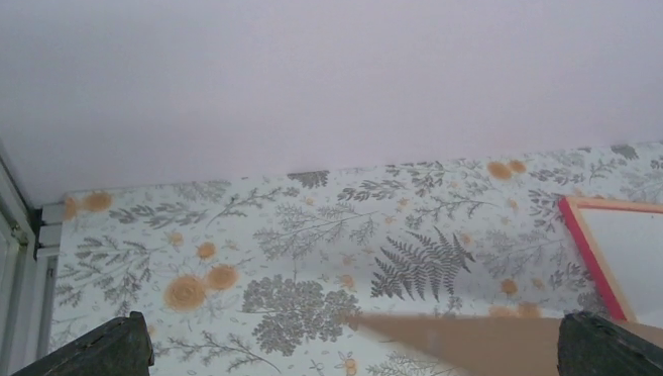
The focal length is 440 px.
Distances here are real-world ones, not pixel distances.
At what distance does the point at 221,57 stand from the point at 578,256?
53.8 centimetres

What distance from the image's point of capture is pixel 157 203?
20.79 inches

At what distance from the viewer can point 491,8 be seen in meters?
0.471

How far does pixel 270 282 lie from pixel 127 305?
0.146m

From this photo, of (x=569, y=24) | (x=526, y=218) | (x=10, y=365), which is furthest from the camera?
(x=526, y=218)

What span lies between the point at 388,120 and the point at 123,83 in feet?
1.032

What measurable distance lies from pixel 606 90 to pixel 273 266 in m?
0.567

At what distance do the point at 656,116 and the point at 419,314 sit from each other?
61.6cm

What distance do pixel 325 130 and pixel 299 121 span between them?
4.1 cm

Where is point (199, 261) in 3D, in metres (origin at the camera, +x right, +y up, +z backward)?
(-0.147, -0.081, -0.491)

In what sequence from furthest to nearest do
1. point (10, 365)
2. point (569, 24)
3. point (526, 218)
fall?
point (526, 218)
point (569, 24)
point (10, 365)

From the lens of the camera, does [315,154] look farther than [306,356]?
Yes

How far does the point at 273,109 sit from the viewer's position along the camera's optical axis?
0.502m

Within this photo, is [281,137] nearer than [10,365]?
No

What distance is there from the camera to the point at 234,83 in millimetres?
458

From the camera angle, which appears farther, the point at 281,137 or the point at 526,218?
the point at 526,218

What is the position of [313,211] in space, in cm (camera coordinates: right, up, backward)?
(-2.3, -3.0, -56.5)

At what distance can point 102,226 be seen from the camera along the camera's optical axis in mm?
495

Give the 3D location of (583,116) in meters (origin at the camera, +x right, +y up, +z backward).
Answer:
(0.413, 0.117, -0.698)

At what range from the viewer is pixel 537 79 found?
588mm

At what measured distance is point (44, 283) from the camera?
1.479 ft

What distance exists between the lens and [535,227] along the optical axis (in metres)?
0.622

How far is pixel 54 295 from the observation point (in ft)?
1.434
